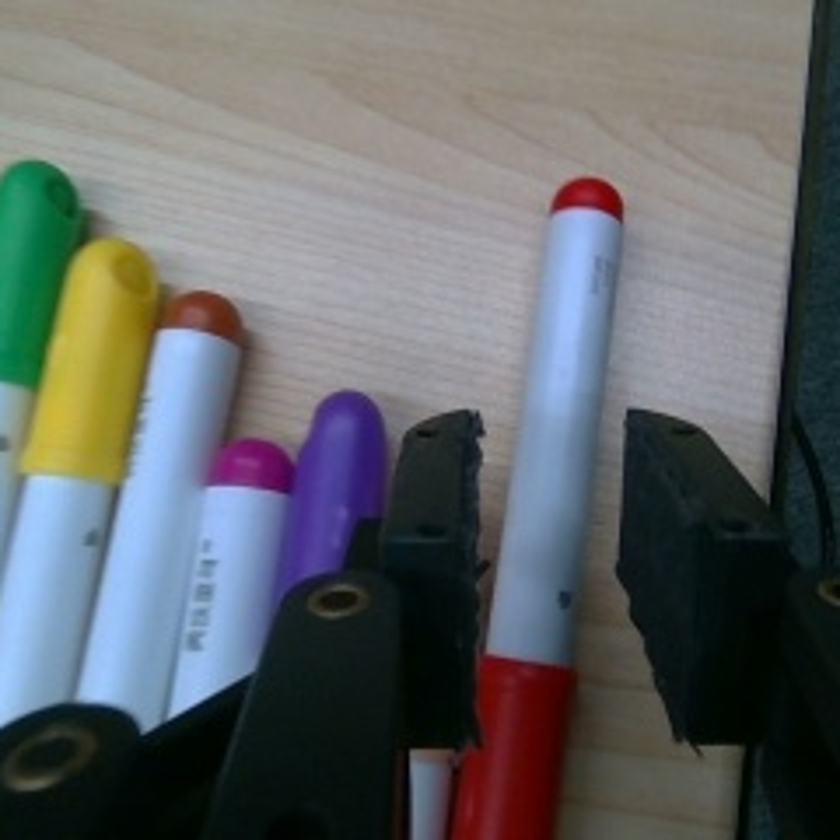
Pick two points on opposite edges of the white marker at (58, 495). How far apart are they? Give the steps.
True span: about 1.5 cm
Edge pixels: (26, 488), (111, 507)
Apparent span = sqrt((111 - 26)^2 + (507 - 488)^2) = 87 px
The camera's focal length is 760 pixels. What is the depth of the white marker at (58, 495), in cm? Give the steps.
Distance from the camera = focal length * true span / apparent span = 760 * 1.5 / 87 = 13.1 cm
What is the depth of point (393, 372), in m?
0.151
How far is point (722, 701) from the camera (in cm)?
7.6
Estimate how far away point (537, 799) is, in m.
0.119
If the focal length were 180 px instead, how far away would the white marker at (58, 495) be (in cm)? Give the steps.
Distance from the camera = focal length * true span / apparent span = 180 * 1.5 / 87 = 3.1 cm
